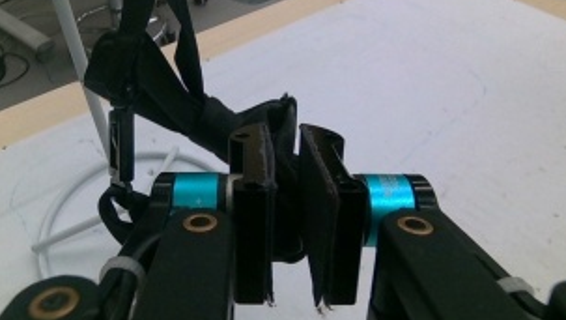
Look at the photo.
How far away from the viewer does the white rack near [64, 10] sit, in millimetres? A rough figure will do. 132
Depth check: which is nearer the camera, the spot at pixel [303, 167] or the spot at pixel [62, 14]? spot at pixel [303, 167]
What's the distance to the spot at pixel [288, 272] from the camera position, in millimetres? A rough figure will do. 263
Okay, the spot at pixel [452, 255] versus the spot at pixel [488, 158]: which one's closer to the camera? spot at pixel [452, 255]
